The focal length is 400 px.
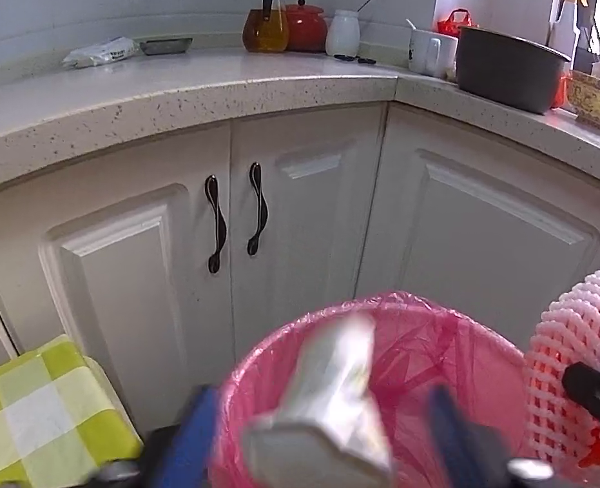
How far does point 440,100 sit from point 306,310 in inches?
16.77

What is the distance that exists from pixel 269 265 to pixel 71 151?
0.355 metres

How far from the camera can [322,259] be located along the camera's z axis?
2.242 feet

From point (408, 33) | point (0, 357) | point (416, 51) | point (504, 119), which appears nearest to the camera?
point (0, 357)

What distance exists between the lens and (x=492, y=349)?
27.1 centimetres

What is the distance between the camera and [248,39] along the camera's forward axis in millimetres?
750

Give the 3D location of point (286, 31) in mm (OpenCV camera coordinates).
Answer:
(-34, -451, 759)

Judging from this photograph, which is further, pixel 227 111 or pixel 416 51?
pixel 416 51

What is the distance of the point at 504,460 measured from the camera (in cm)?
7.6

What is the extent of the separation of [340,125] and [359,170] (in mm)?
111

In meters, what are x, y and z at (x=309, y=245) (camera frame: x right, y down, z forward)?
(0.015, 0.002, 0.637)

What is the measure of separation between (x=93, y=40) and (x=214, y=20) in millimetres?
328

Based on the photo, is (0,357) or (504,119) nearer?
(0,357)

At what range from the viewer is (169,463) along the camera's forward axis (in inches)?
3.28

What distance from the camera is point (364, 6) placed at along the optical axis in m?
0.797

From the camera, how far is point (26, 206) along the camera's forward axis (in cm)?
29.0

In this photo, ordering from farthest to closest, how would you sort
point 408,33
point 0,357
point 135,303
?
1. point 408,33
2. point 135,303
3. point 0,357

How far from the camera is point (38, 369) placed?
293 millimetres

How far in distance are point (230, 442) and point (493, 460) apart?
0.155m

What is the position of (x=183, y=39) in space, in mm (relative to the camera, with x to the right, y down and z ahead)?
(-256, -452, 767)

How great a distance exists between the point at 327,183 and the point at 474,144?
23.1 cm

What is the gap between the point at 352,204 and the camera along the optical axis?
0.678 metres

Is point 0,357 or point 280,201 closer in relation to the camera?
point 0,357
